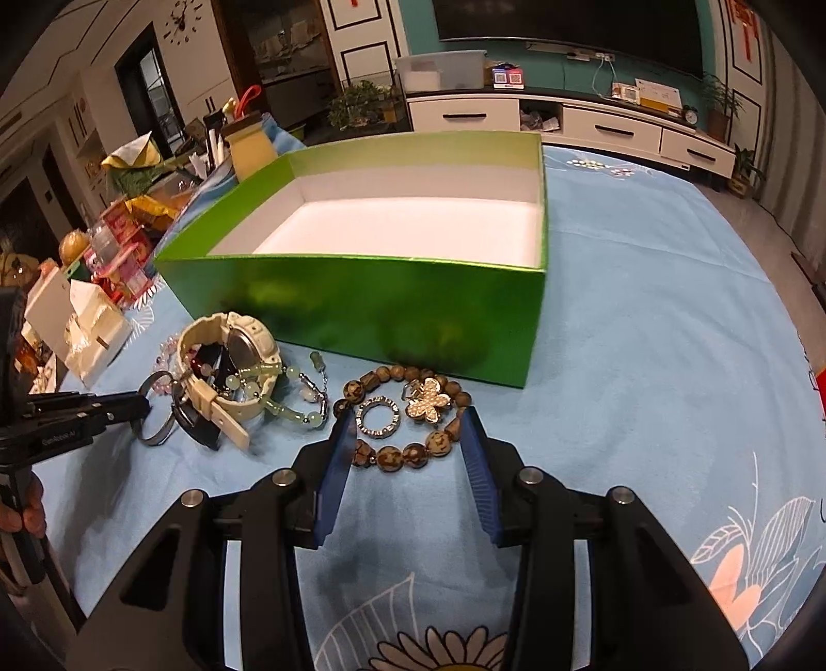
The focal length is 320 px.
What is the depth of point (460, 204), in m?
0.282
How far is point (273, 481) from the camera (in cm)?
7.1
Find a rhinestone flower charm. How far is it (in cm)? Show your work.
Position in the image: (426, 404)
Edge pixels: (418, 419), (440, 385)
Span in pixels = √((440 - 418)² + (419 - 385)²) = 40 px
True span ≈ 1.9 cm
Depth = focal length · true span / span in pixels = 320 · 1.9 / 40 = 15.2 cm
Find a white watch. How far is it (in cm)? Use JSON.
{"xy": [231, 329], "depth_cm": 16.7}
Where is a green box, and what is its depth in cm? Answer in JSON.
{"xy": [406, 248], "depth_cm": 24.8}
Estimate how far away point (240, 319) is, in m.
0.167
